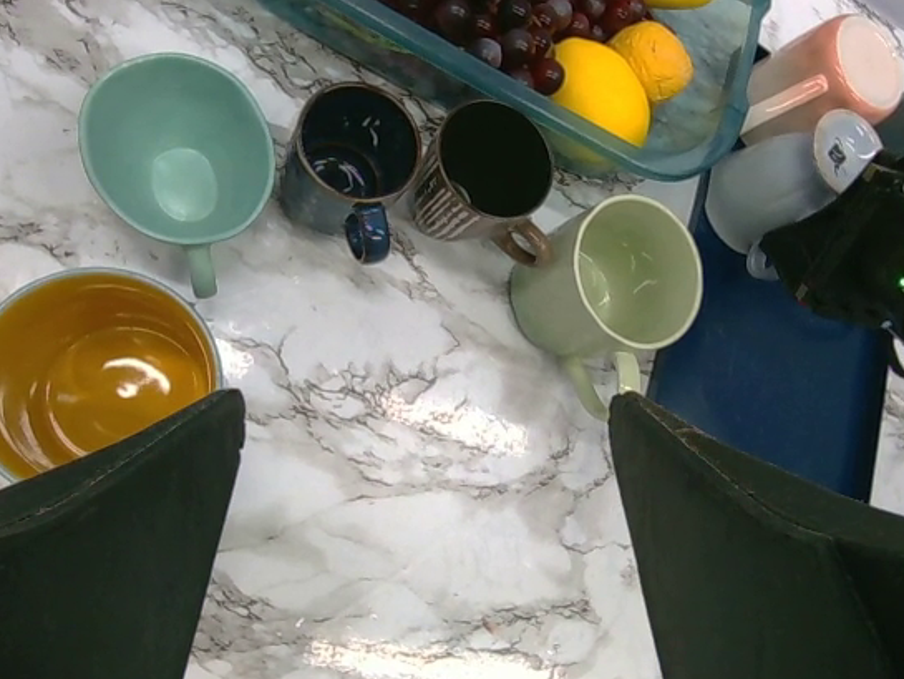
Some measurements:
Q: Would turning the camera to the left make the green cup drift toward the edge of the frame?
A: Yes.
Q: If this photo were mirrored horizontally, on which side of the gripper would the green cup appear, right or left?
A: Left.
